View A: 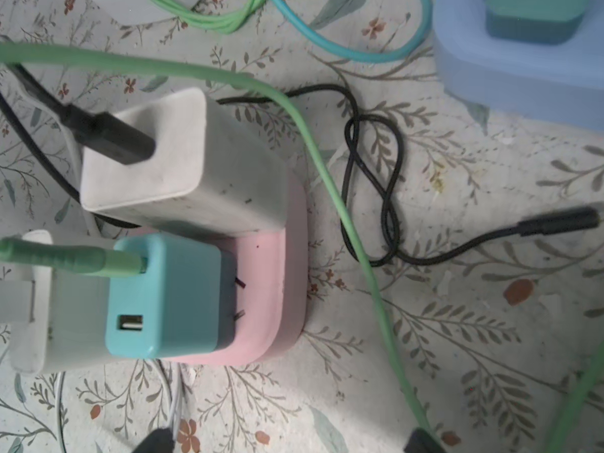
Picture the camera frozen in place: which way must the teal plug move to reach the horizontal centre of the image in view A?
Right.
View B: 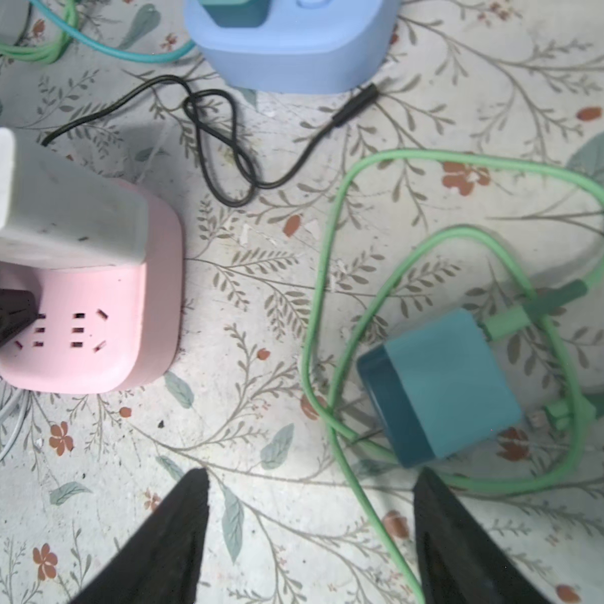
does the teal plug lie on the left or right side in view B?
Right.
